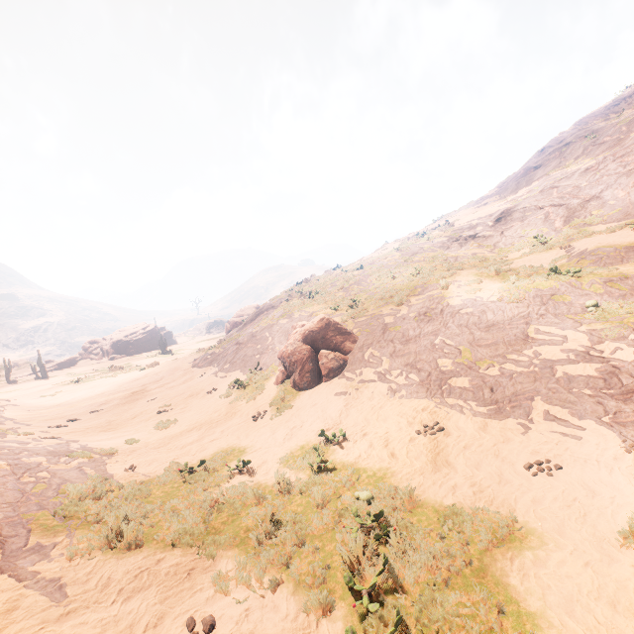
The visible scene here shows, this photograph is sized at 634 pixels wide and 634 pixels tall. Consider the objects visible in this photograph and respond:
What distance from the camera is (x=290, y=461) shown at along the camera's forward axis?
912cm

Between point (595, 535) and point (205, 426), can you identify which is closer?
point (595, 535)

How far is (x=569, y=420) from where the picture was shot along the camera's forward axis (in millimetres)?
7504

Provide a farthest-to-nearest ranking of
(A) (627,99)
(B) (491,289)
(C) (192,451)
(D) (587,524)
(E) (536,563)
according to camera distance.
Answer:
(A) (627,99)
(B) (491,289)
(C) (192,451)
(D) (587,524)
(E) (536,563)

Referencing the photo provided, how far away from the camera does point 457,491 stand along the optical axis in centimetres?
666

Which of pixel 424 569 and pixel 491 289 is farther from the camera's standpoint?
pixel 491 289

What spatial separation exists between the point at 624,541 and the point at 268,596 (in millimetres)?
5532

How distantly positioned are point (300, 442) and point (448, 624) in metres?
6.31

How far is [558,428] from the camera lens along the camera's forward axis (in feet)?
24.5

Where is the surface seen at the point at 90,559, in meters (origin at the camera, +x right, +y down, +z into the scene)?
(-4.02, 4.30, 5.63)

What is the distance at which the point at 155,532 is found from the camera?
21.3ft

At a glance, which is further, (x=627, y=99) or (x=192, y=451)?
(x=627, y=99)

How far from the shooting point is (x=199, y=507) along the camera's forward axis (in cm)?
737

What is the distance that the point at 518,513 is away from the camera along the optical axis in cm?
580

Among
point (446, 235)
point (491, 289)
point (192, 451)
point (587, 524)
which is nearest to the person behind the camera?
point (587, 524)

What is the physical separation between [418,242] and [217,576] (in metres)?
24.0

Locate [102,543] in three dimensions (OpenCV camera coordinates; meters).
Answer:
(-4.03, 4.25, 5.95)

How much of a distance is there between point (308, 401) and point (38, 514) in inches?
324

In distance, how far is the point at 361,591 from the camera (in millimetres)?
4855

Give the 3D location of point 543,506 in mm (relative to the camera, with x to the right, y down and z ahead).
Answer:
(4156, 3483, 5820)

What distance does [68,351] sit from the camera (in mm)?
74625

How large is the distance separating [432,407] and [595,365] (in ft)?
14.1

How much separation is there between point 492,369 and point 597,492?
171 inches
